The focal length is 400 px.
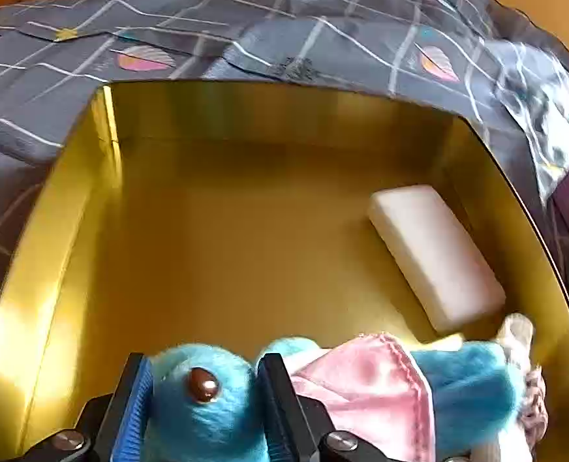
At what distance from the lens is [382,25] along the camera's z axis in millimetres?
472

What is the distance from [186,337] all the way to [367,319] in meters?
0.10

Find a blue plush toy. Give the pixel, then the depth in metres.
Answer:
(213, 461), 0.090 metres

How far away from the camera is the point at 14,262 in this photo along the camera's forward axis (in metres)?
0.14

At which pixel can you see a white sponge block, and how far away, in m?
(435, 258), 0.231 m

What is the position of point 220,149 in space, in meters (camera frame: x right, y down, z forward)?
(-0.046, -0.061, 0.292)

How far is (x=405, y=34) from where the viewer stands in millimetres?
470

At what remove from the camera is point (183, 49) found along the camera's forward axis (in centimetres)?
39.6

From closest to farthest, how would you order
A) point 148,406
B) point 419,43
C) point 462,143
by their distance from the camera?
point 148,406, point 462,143, point 419,43

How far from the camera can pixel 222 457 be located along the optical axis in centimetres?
9.1

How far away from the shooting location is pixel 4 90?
0.33 meters

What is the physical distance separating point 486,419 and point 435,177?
0.22 m

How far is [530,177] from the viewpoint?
0.32 m

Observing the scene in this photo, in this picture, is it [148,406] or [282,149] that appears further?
[282,149]

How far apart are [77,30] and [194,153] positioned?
327 millimetres

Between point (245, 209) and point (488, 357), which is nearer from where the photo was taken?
point (488, 357)

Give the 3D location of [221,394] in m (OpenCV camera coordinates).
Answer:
(-0.015, 0.042, 0.097)

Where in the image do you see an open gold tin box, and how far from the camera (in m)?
(57, 219), 0.190 m

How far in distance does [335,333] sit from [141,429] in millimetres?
135

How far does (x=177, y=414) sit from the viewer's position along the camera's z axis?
3.67 inches
